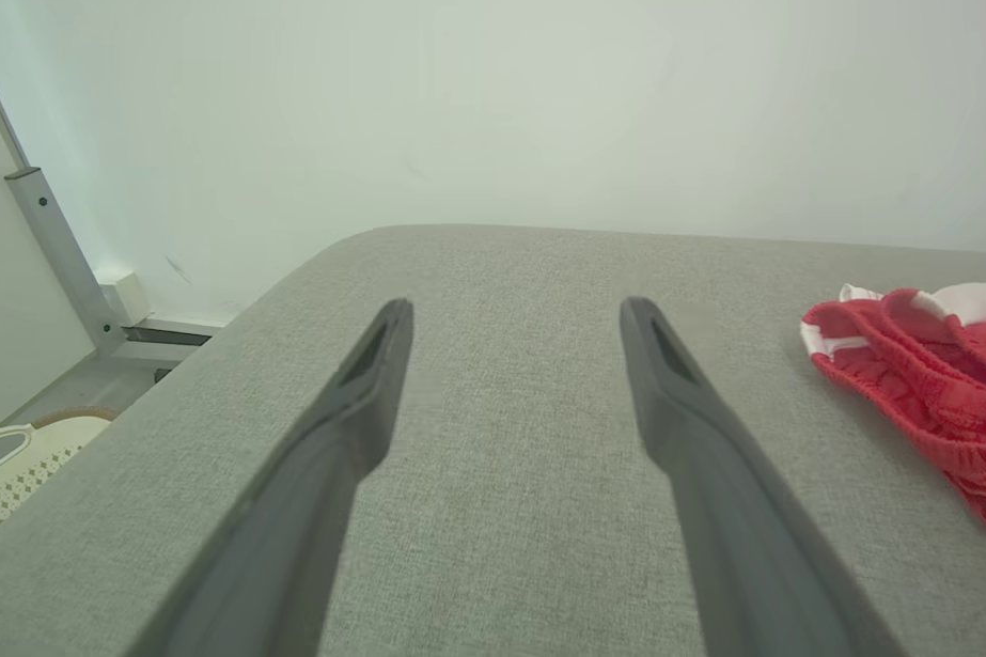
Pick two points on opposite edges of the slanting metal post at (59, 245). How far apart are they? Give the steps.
Real size ~ 31.0 cm
Endpoints: (21, 170), (114, 352)
Apparent size = sqrt((114 - 21)**2 + (352 - 170)**2) = 204 px
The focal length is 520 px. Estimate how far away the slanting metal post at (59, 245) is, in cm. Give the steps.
Distance from the camera = focal length * real size / apparent size = 520 * 31.0 / 204 = 79.0 cm
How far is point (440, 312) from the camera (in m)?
0.375
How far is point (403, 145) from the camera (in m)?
0.677
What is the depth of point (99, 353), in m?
0.848
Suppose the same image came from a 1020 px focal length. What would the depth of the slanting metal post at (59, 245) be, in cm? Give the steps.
Distance from the camera = focal length * real size / apparent size = 1020 * 31.0 / 204 = 155.0 cm
